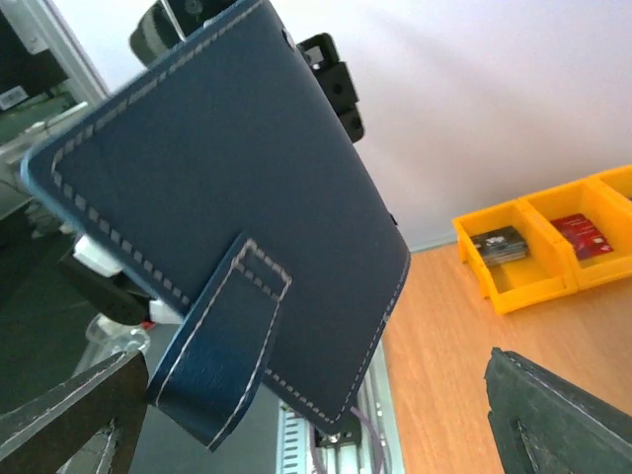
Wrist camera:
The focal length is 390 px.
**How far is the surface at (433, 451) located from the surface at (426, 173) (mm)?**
465 millimeters

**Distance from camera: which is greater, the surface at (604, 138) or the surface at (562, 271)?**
the surface at (604, 138)

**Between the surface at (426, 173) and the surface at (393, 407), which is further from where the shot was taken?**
the surface at (426, 173)

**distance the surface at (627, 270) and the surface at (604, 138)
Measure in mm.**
271 millimeters

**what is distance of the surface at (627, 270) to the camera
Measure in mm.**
555 millimeters

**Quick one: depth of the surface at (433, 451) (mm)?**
487 millimeters

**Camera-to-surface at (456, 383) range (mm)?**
544 millimeters

